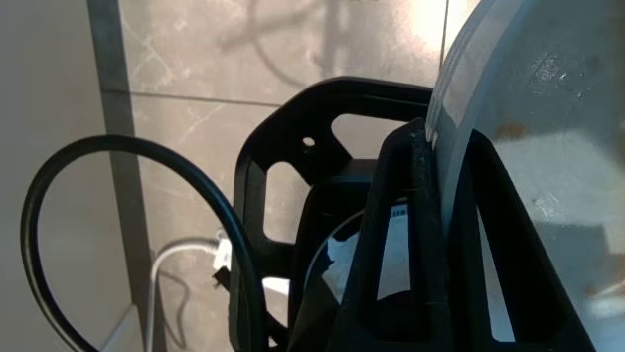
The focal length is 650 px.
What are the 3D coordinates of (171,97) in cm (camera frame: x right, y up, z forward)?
(-16.7, 9.4, 80.2)

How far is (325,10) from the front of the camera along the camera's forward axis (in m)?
0.716

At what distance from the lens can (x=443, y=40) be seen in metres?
0.708

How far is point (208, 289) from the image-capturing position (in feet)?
3.040

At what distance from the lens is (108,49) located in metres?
0.777

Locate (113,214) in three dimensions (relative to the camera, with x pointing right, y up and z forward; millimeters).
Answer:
(-225, -43, 770)

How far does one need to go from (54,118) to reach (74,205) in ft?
0.322

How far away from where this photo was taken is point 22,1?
0.567 metres

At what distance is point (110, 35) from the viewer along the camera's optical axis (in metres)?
0.769

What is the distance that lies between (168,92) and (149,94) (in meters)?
0.024

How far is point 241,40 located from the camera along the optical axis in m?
0.751

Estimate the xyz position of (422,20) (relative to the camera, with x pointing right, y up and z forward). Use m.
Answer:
(0.121, 0.170, 0.701)

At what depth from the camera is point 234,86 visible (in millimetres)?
779

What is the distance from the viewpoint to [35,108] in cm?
60.3

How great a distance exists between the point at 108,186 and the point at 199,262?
0.629 feet
